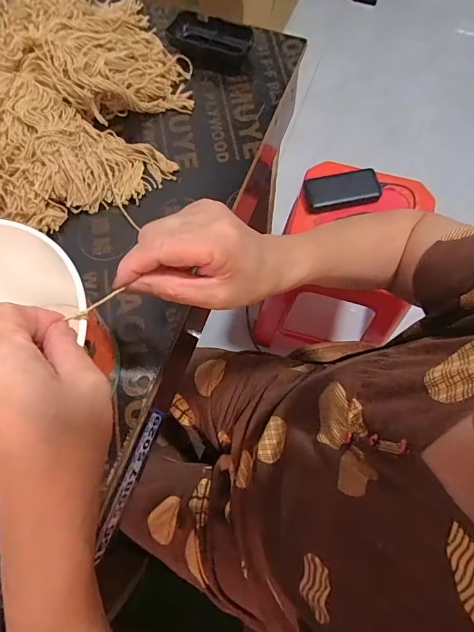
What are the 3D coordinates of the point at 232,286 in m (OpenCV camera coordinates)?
(-0.003, -0.020, 0.258)

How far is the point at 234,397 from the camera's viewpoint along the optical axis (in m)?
0.578

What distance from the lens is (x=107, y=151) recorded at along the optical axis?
0.437 metres

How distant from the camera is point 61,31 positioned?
45.2 centimetres

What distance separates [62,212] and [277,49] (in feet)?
1.136

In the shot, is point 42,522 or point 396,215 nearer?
point 42,522

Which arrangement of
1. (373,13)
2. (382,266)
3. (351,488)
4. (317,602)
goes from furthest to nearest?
(373,13), (382,266), (351,488), (317,602)

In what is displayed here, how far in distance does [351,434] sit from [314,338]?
2.394 feet

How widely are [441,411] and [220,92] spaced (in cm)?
43.9

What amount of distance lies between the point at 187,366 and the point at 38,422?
42.7cm

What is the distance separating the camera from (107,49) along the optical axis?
1.480ft

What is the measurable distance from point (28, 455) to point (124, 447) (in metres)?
0.193

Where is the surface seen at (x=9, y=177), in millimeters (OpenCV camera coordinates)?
(-243, -148, 408)

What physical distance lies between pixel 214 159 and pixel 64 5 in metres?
0.272

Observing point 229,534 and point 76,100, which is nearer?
point 76,100

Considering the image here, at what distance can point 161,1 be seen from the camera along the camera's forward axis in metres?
1.265

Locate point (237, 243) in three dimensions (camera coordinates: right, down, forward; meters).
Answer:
(0.000, -0.045, 0.238)

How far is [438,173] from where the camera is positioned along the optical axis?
5.364 feet

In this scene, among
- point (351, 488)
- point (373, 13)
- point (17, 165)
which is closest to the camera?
point (351, 488)

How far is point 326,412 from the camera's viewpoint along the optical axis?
14.09 inches

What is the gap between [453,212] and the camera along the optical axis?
5.524ft

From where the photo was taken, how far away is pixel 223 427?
0.585 m
